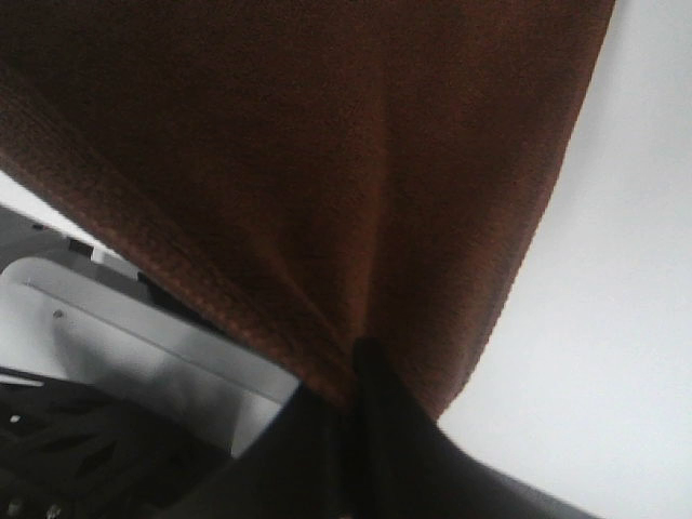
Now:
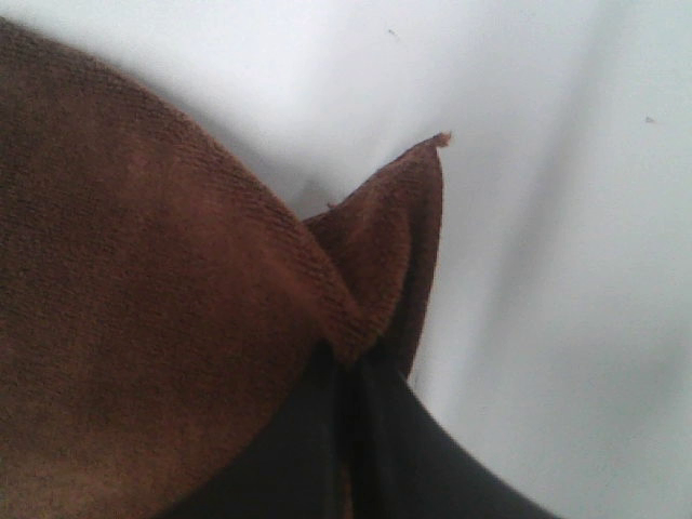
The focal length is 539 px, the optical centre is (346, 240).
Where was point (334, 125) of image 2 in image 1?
out of view
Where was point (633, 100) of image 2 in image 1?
out of view
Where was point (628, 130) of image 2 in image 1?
out of view
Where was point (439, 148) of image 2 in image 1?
out of view
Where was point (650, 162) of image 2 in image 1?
out of view
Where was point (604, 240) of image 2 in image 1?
out of view
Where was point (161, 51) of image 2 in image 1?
out of view
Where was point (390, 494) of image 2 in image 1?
on the gripper
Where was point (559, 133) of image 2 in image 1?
out of view
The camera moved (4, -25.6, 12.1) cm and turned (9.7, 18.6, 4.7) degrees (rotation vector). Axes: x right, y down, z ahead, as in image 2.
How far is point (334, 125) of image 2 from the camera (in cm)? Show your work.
In image 1: out of view, so can't triangulate
Estimated depth ≈ 16.3 cm
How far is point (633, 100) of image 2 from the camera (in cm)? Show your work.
In image 1: out of view, so can't triangulate
Estimated depth ≈ 17.7 cm
